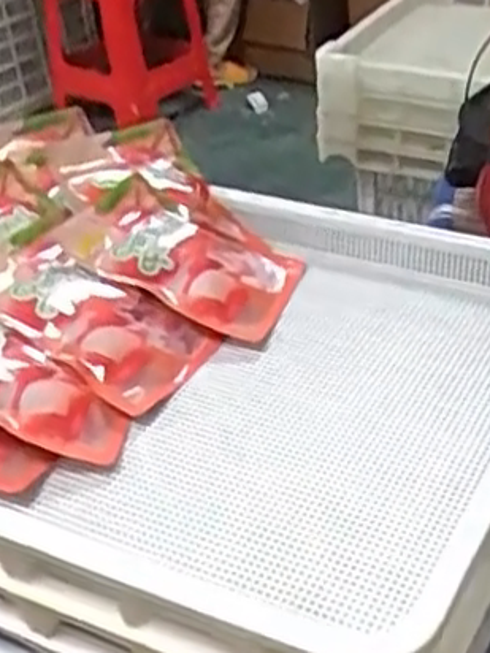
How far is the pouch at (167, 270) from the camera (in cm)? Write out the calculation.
Edge pixels: (74, 213), (281, 315)
True span ≈ 22.5 cm
Span in pixels = sqrt((281 - 74)^2 + (315 - 213)^2) = 231 px
Focal length ≈ 960 px
Depth = focal length * true span / span in pixels = 960 * 22.5 / 231 = 93.5 cm
